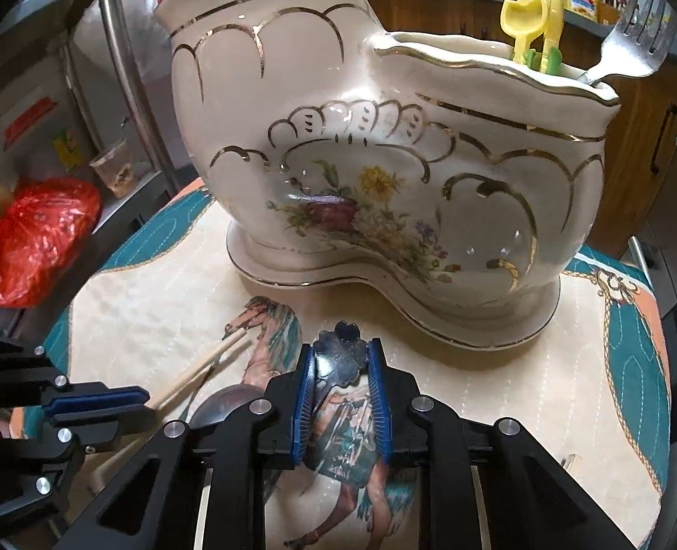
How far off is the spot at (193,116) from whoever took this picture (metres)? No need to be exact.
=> 0.08 m
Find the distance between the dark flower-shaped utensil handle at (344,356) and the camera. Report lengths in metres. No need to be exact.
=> 0.13 m
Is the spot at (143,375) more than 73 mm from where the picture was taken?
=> yes
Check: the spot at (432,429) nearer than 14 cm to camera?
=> yes
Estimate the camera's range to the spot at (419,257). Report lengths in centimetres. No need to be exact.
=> 9 cm
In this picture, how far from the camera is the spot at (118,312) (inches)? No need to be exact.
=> 6 in
